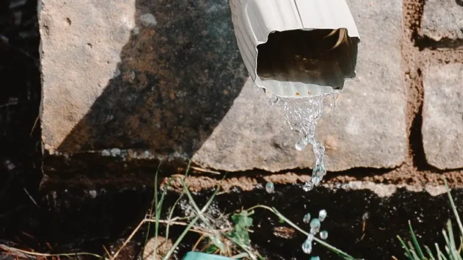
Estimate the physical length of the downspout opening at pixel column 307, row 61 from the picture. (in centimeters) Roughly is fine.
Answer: approx. 7 cm
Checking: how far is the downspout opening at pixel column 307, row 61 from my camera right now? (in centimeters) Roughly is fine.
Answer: approx. 71 cm
